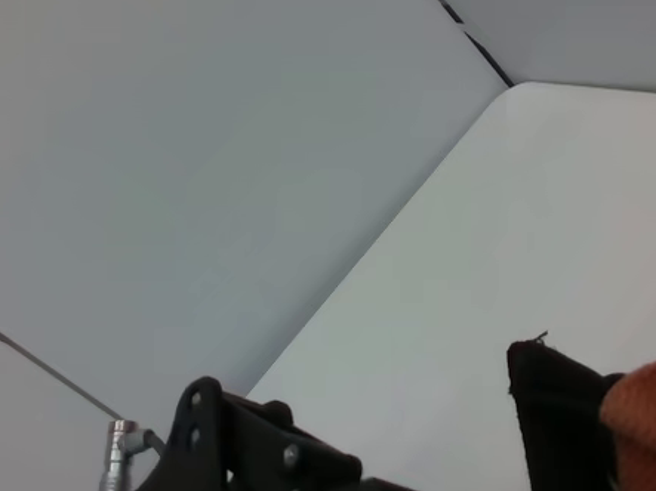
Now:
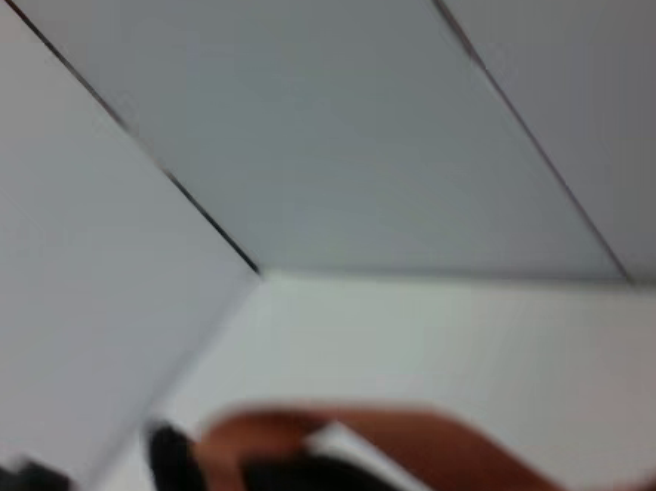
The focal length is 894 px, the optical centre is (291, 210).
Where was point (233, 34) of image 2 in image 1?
out of view
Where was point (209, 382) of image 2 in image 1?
[438, 187]
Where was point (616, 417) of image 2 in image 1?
out of view
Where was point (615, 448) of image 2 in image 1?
out of view
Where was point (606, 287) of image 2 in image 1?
out of view
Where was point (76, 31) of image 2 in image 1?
out of view
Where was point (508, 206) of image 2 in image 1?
out of view
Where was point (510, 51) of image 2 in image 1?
out of view
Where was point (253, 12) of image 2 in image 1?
out of view
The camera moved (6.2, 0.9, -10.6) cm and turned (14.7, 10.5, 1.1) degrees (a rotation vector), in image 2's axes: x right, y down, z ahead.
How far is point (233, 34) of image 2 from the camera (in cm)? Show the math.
In image 1: out of view, so can't triangulate
Depth by eye ≈ 57.4 cm
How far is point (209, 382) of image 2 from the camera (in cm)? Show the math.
In image 1: (438, 187)
Lens distortion: small
With the camera's turn undone = (438, 187) rotated by (-14.7, -10.5, -1.1) degrees = (275, 418)
Disparity in x = 275 - 209 = 66 px
Pixels from centre = 275 - 291 = -16 px
Depth = (focal length × move right - pixels from centre × move ahead) / disparity = (894 × 6.2 - (-16) × (-10.6)) / 66 = (5542.8 - 169.6) / 66 = 5373.2 / 66 = 81.4 cm
